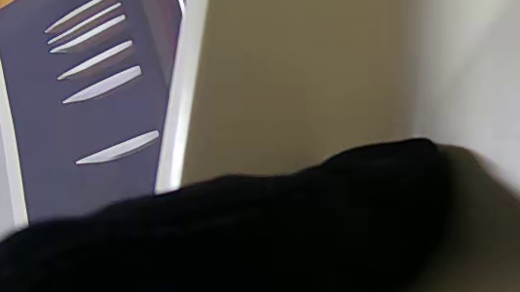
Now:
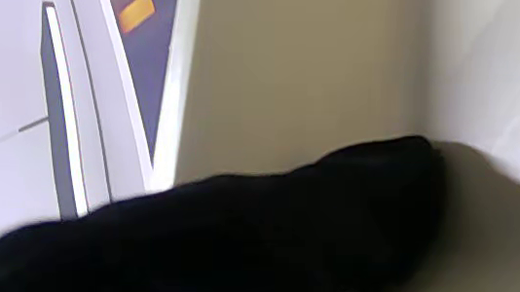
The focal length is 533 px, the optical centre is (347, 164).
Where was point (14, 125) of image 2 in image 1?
out of view
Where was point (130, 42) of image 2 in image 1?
[0, 20]
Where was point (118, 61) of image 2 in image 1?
out of view
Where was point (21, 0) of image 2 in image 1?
out of view
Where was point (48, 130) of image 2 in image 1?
out of view
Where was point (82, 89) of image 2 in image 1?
out of view
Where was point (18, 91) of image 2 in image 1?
out of view
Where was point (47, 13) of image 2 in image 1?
out of view
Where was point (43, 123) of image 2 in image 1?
out of view
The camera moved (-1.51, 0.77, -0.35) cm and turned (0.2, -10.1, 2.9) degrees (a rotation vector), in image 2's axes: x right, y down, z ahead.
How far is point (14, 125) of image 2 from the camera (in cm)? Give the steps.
In image 1: out of view, so can't triangulate
Depth by eye ≈ 64.2 cm
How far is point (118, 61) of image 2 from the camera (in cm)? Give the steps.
In image 1: out of view, so can't triangulate
Depth by eye ≈ 57.6 cm
